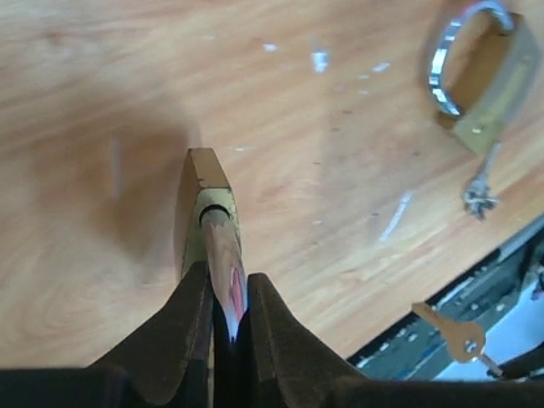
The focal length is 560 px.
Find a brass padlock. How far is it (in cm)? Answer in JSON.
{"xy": [492, 85], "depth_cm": 28.9}
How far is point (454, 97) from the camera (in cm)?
29.5
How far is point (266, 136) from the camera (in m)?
0.223
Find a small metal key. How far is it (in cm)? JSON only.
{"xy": [477, 198], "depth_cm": 38.2}
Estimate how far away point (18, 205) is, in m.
0.169
